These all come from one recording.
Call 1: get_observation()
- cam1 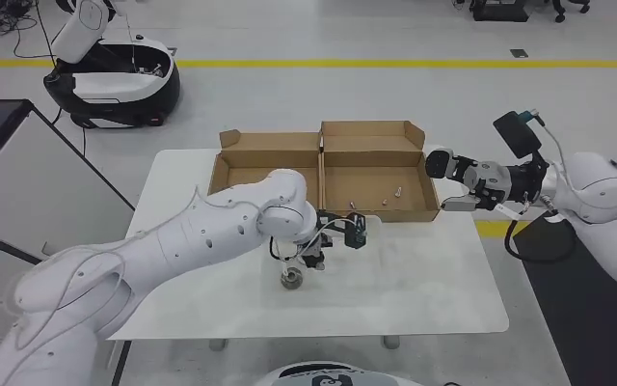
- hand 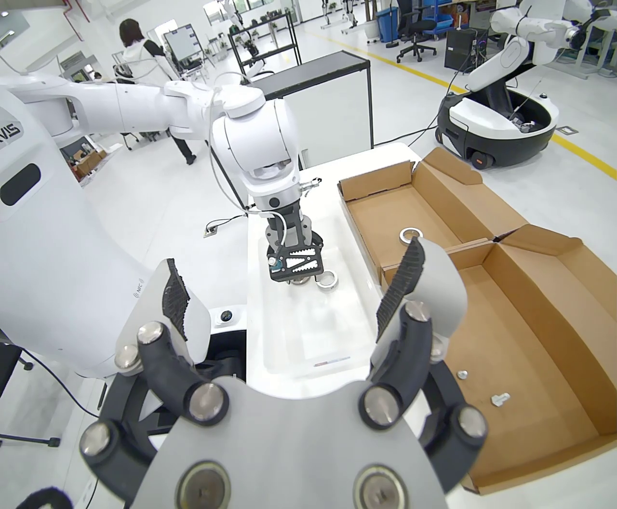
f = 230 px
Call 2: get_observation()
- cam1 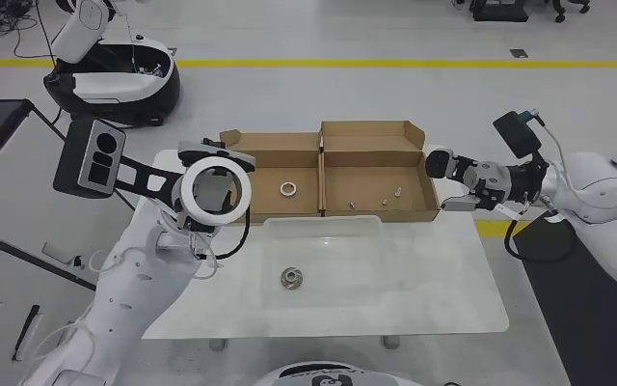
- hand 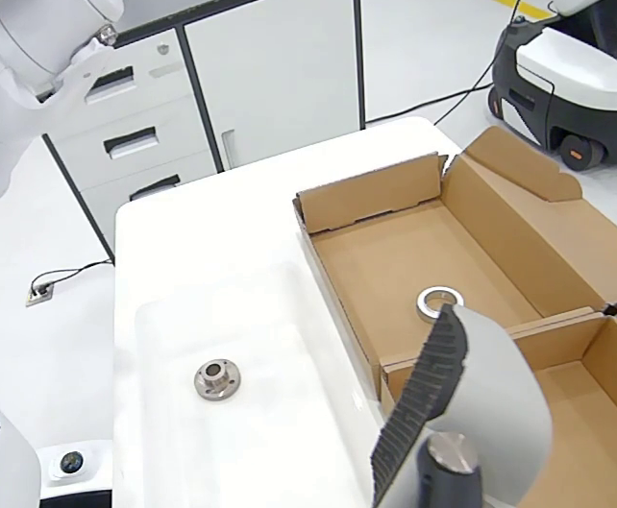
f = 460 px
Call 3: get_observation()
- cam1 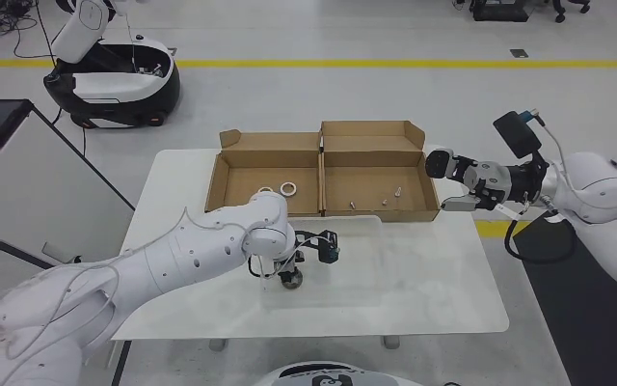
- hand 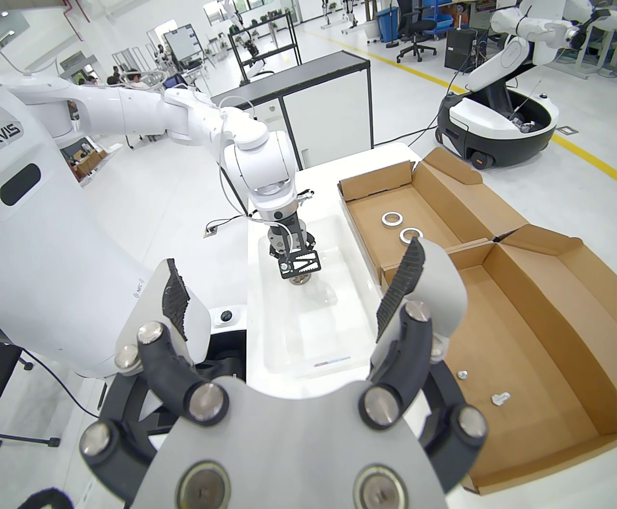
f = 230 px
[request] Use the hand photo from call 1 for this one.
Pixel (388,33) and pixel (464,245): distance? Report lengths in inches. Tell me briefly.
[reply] Around 201.3 inches.
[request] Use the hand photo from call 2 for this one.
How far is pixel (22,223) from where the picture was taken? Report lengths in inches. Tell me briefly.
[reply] Roughly 85.4 inches from the viewpoint.
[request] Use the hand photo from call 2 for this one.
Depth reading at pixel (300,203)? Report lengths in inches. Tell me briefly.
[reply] Roughly 27.1 inches.
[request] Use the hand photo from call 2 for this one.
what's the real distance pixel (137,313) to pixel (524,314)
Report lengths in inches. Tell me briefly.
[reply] Approximately 19.4 inches.
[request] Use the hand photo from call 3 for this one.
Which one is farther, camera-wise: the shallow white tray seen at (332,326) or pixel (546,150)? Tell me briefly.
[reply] Pixel (546,150) sits farther back.
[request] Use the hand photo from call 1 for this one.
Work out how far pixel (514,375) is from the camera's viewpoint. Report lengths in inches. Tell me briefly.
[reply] Roughly 12.7 inches from the viewpoint.
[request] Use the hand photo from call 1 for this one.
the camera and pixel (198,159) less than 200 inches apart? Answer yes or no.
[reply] yes
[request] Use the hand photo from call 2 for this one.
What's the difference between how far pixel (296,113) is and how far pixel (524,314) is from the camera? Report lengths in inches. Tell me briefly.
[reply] Close to 23.2 inches.
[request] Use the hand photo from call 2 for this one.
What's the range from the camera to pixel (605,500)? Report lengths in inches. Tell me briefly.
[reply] It's 15.7 inches away.
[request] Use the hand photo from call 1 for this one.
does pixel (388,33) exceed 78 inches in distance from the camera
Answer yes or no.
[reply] yes
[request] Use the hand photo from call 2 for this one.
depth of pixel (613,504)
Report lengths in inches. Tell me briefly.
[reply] Maybe 15.6 inches.
